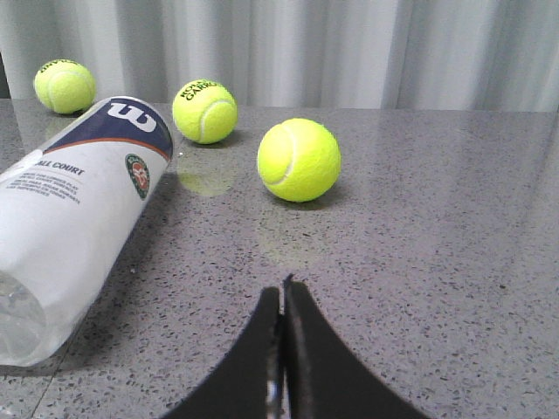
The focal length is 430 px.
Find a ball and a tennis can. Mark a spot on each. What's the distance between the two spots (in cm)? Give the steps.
Ball: pixel (299, 159), depth ≈ 31.7 cm
Tennis can: pixel (74, 219), depth ≈ 20.3 cm
Offset across the image ≈ 11.8 cm
Depth offset = 31.7 - 20.3 = 11.4 cm
Straight-line distance = √(offset across the image² + depth offset²) = √(11.8² + 11.4²) = 16.4 cm
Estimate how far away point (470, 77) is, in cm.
62.1
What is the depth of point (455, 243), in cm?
30.1
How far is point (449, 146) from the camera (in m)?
0.490
